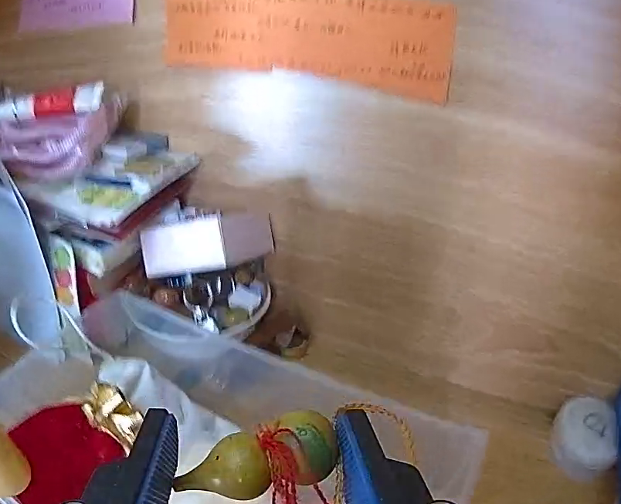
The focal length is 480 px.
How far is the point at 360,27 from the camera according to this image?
27.8cm

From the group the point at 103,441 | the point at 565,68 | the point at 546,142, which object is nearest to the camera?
the point at 103,441

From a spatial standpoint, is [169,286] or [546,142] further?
[169,286]

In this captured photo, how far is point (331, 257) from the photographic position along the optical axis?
36.0 centimetres

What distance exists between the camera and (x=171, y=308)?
0.321m

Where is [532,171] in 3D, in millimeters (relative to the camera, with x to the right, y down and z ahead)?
(142, -53, 278)

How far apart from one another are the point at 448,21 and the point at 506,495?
0.996 ft

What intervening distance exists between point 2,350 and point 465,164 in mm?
392

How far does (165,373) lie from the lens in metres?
0.329

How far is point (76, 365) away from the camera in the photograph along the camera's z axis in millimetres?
278

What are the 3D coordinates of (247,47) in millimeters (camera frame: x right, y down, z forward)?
(-40, -144, 310)

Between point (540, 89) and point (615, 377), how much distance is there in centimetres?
21.7

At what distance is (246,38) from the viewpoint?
307 millimetres

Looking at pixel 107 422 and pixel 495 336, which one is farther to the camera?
pixel 495 336

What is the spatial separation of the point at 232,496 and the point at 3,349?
345 mm

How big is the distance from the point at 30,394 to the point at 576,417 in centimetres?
37.6

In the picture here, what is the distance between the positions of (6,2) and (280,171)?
33.0cm

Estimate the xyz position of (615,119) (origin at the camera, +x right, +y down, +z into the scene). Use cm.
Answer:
(18.7, -8.5, 24.0)

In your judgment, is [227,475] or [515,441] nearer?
[227,475]

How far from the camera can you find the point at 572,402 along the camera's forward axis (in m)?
0.311

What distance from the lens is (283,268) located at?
380 millimetres

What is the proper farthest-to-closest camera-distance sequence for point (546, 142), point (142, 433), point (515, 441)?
1. point (515, 441)
2. point (546, 142)
3. point (142, 433)

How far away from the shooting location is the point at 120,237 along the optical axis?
0.990ft
